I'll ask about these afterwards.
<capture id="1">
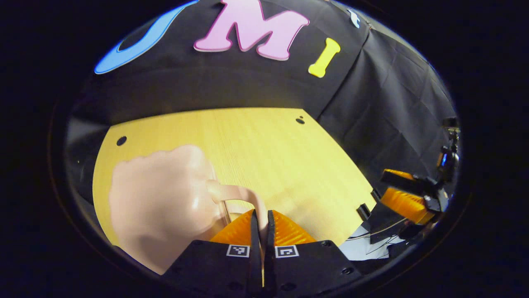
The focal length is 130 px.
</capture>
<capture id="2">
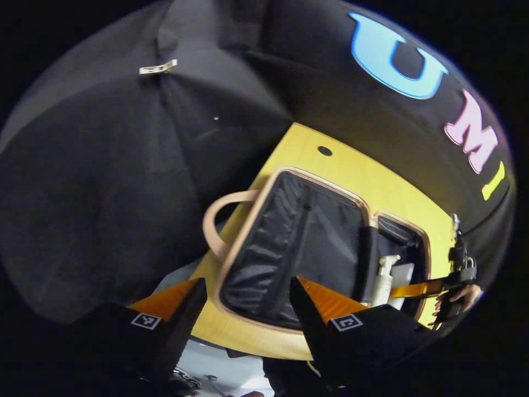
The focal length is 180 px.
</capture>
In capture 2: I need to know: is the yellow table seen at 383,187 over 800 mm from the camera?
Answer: no
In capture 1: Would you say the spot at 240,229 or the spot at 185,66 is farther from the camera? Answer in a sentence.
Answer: Of the pair the spot at 240,229 and the spot at 185,66, the one farther out is the spot at 185,66.
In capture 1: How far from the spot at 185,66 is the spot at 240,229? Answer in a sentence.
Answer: From the spot at 240,229 to the spot at 185,66 it is 502 mm.
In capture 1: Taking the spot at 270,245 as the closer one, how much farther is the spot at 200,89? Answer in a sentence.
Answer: The depth of the spot at 200,89 minus the depth of the spot at 270,245 comes out to 342 mm.
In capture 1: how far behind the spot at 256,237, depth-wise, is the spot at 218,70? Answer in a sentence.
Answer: Along the depth axis, the spot at 218,70 lies beyond the spot at 256,237 by 293 mm.
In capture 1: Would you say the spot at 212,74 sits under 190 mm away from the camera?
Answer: no
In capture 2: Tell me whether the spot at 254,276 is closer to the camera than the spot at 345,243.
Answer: yes
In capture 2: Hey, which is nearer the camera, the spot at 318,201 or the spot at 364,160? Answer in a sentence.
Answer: Comparing the spot at 318,201 and the spot at 364,160, the smaller distance from the camera belongs to the spot at 318,201.
